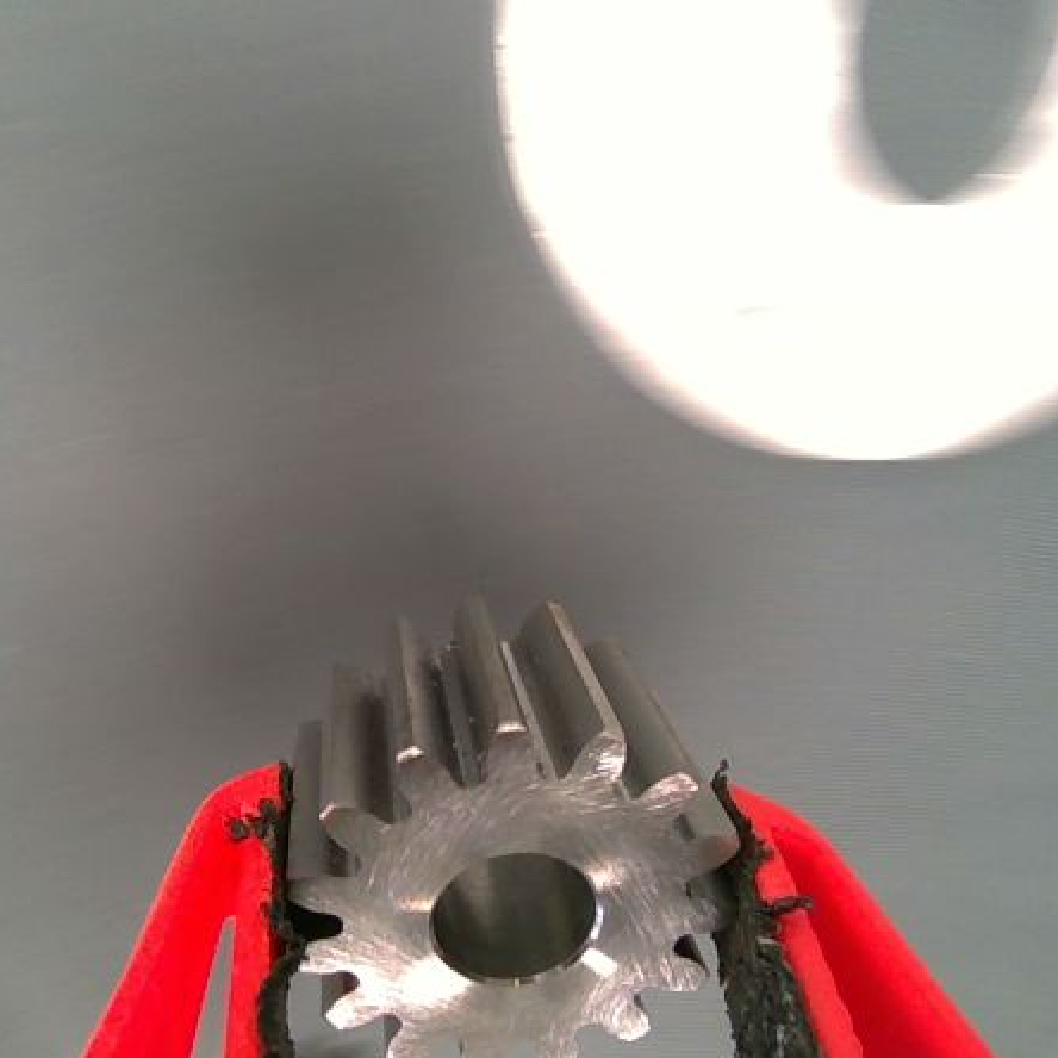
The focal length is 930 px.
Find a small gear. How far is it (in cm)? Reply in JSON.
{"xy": [513, 835], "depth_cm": 8.2}
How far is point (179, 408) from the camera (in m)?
0.154
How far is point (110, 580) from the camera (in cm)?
16.2
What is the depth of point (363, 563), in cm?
17.0
